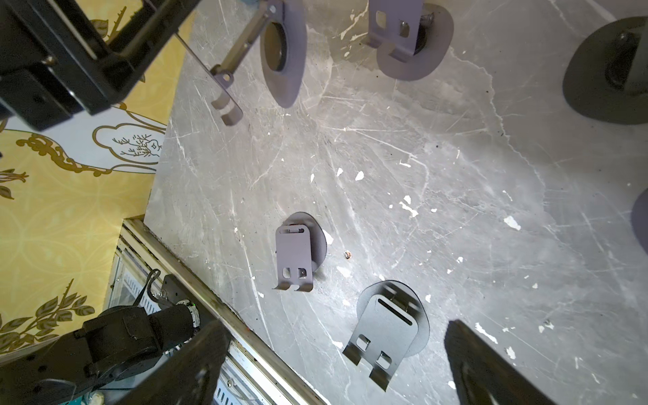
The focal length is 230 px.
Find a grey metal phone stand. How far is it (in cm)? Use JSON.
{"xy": [390, 335], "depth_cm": 25.7}
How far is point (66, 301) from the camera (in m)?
0.531
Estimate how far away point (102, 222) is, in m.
0.525
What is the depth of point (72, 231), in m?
0.491
